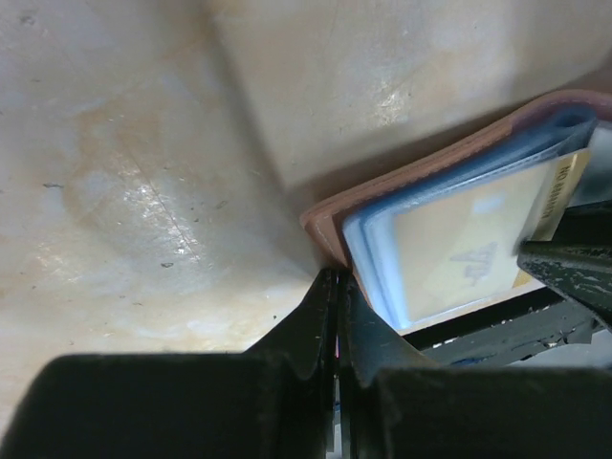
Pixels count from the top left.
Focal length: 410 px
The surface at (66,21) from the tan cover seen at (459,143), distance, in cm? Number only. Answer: 8.6
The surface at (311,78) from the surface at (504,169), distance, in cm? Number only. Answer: 5.8
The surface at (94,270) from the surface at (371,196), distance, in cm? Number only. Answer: 7.7
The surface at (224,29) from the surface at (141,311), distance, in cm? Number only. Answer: 9.9
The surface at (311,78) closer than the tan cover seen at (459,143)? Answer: yes
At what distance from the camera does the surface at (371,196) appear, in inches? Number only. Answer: 4.3
